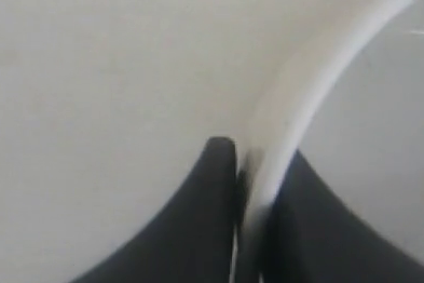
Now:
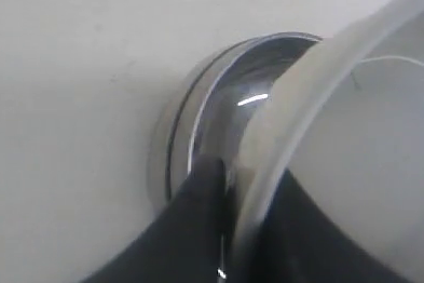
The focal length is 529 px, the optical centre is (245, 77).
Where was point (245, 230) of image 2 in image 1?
on the gripper
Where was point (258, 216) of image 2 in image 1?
on the gripper
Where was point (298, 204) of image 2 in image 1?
on the gripper
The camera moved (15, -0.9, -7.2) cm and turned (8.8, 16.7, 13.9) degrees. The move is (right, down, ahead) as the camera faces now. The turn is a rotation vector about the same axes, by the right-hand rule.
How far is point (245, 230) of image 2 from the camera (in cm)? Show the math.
Same point in image 1: it moves with the camera, so can't triangulate
Estimated depth: about 9.6 cm
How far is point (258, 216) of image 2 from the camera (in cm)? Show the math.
Same point in image 1: it moves with the camera, so can't triangulate
Estimated depth: about 9.1 cm
